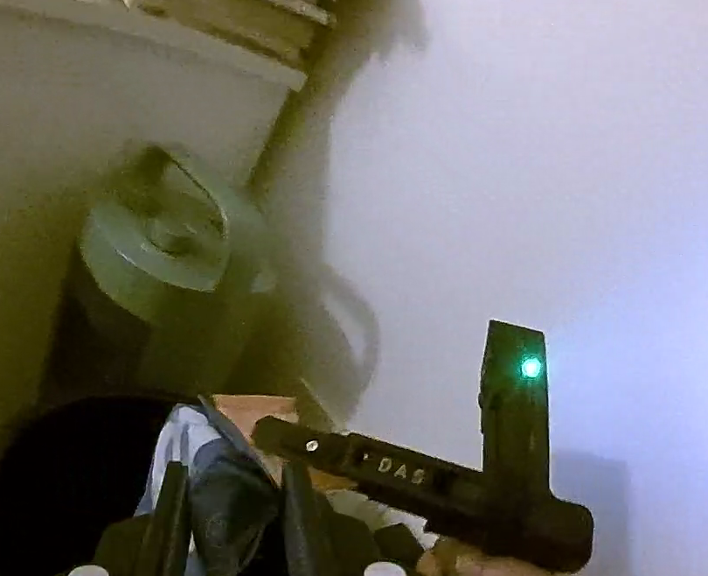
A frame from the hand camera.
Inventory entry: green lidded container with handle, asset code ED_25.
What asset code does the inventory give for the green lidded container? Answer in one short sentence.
The asset code is ED_25.
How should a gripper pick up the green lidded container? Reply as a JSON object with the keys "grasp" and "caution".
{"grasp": "hold it by the side handle", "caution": "keep it upright in case it holds liquid"}
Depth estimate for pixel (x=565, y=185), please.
0.450 metres.
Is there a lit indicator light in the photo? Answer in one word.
Yes
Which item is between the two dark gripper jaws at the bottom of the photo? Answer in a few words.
A crumpled dark and whitish item
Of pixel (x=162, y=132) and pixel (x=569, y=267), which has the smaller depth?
Pixel (x=569, y=267).
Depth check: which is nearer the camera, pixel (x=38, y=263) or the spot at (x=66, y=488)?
The spot at (x=66, y=488).
